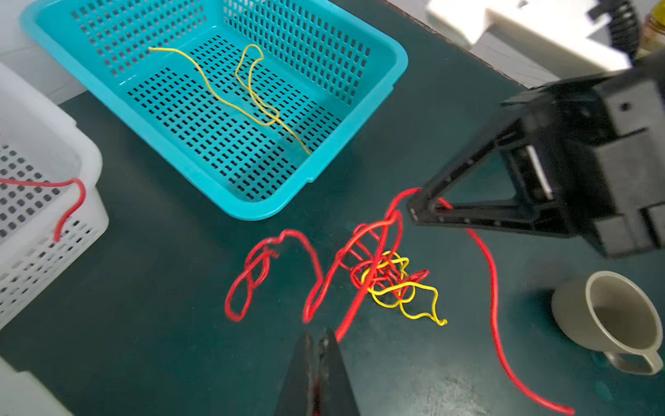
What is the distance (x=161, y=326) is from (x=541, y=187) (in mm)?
311

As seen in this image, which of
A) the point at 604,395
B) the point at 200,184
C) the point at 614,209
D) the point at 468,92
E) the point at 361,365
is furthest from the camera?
the point at 468,92

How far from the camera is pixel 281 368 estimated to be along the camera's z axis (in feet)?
0.867

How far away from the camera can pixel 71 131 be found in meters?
0.211

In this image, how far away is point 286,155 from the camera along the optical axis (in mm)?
354

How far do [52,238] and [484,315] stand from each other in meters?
0.408

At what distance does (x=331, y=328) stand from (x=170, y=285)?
167mm

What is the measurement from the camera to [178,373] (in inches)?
9.80

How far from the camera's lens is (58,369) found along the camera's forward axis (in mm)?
233

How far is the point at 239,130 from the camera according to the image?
0.358m

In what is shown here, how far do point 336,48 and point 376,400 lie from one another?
36.7cm

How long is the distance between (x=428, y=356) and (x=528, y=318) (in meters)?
0.120

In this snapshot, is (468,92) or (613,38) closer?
(613,38)

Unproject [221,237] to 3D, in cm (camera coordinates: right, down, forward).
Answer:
(-12.4, 2.9, 30.2)

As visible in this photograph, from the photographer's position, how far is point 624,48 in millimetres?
141

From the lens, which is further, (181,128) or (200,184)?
(181,128)

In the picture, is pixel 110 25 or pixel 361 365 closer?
pixel 361 365

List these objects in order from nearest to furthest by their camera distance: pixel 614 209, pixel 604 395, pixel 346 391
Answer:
pixel 346 391, pixel 614 209, pixel 604 395

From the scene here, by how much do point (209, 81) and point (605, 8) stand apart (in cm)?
40.1

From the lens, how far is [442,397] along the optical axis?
278 millimetres

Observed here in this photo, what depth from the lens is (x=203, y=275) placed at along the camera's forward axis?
0.284m

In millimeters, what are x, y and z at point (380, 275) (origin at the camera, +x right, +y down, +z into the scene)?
(51, 67, 311)

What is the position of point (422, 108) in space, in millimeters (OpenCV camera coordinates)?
(133, -141, 425)
